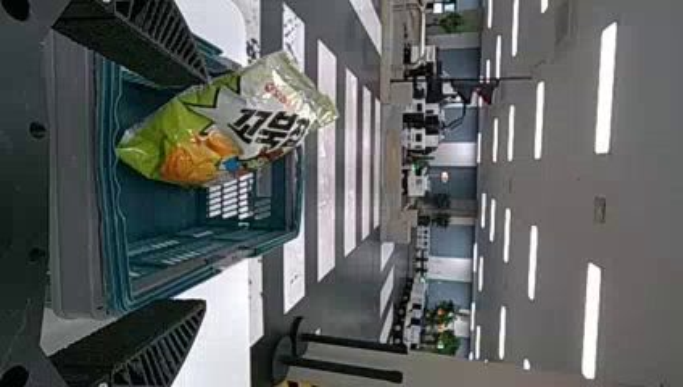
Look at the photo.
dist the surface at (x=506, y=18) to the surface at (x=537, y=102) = 4.11 metres.
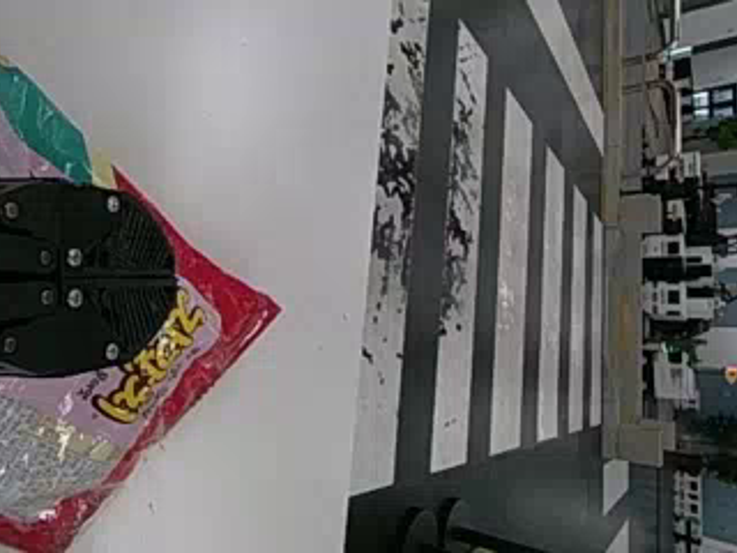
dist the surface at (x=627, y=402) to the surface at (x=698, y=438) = 7.58 metres.
